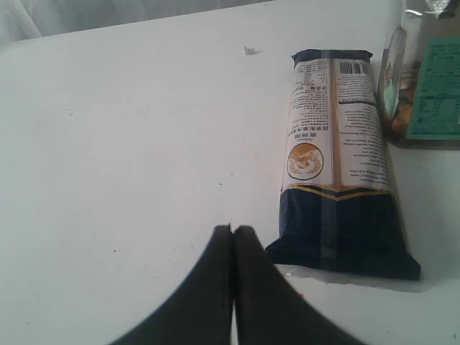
Q1. Give the horizontal offset in the image from the fingertips to the mint-green printed label at [435, 118]. (in cm) Number only. Count right as positive.
A1. 16.7

Q2. Relative to my gripper, is the packet at [341, 224] on the left or the right?
A2. right

Q3. Report the depth value at the mint-green printed label at [435, 118]. (in cm) Number only.
A3. 29.2

Q4. The packet at [341, 224] — depth? (in cm) Number only.
A4. 24.0

